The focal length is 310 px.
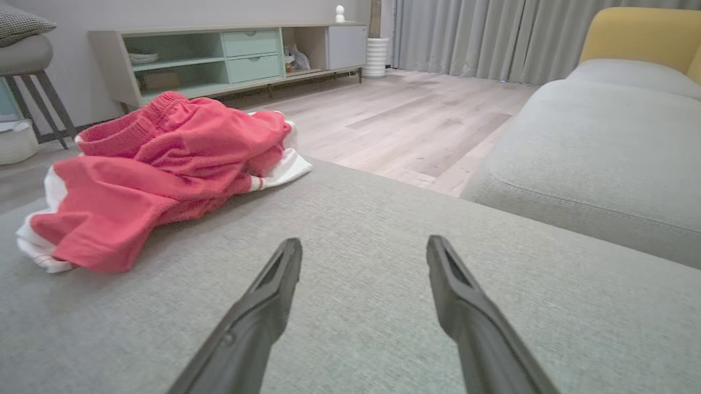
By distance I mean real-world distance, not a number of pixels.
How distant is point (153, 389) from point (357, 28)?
308.1 centimetres

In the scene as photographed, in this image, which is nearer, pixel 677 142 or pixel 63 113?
pixel 677 142

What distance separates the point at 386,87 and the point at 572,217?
2676 mm

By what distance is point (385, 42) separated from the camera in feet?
10.49

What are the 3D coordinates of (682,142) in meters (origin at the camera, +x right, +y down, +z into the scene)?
(0.599, -0.100, 0.526)

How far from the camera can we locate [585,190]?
0.43 m

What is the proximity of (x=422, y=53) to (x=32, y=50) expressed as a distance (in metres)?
3.49

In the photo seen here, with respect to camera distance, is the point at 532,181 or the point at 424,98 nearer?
the point at 532,181

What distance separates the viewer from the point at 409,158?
1.43 meters

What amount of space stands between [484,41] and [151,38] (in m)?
2.99

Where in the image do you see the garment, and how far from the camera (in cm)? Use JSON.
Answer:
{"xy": [158, 165], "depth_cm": 28.3}

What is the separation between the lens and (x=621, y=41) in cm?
202.4

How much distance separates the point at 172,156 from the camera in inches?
10.93

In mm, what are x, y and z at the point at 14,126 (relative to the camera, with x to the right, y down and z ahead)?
(-1571, -333, 1445)

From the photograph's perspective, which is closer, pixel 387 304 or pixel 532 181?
pixel 387 304

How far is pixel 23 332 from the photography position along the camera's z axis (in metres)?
0.19

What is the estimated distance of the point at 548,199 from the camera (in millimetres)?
437

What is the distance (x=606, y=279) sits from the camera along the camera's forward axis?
220 millimetres
